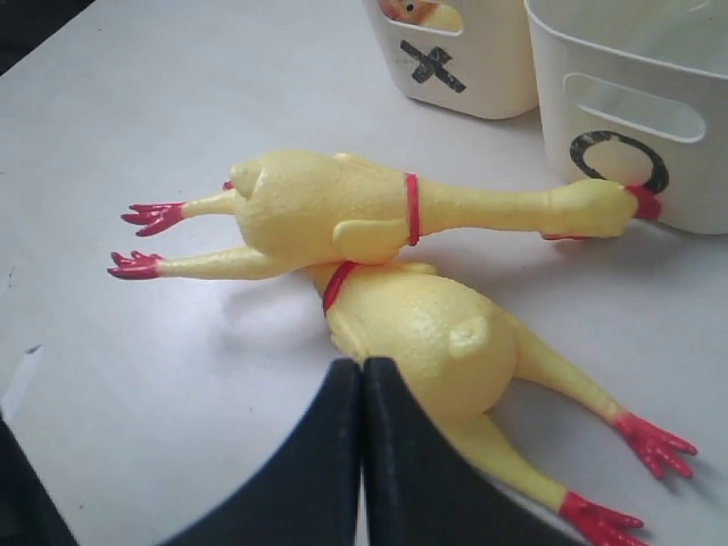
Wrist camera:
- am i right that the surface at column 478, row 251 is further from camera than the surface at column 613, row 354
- yes
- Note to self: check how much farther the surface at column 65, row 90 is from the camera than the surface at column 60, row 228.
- 15.0 cm
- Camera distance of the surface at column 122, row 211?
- 55.8 cm
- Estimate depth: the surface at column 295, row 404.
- 39.0 cm
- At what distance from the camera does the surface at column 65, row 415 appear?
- 44.1 cm
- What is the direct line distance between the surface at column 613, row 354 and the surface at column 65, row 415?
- 40.3 cm
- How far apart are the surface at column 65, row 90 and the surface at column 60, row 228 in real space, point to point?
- 24.7 cm
